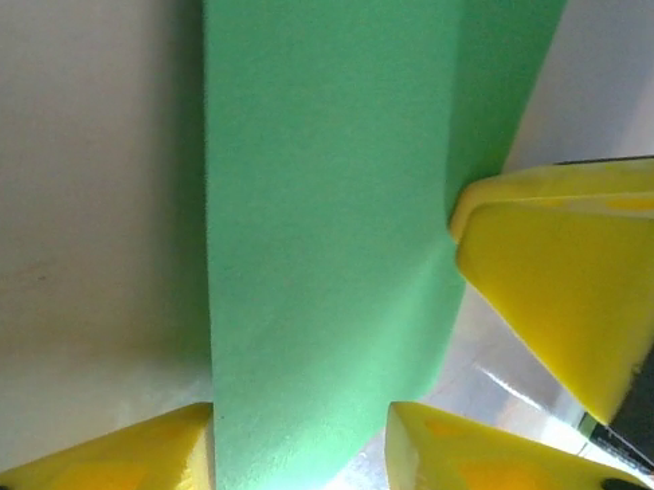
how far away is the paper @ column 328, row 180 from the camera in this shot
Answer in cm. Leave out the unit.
9.3
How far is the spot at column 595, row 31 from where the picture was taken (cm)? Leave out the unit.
14.6
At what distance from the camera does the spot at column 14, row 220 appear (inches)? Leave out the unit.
2.3
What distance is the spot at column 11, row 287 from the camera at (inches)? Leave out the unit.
2.4
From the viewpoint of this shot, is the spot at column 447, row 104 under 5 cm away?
no
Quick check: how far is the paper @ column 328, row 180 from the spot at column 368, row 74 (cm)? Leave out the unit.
1.9
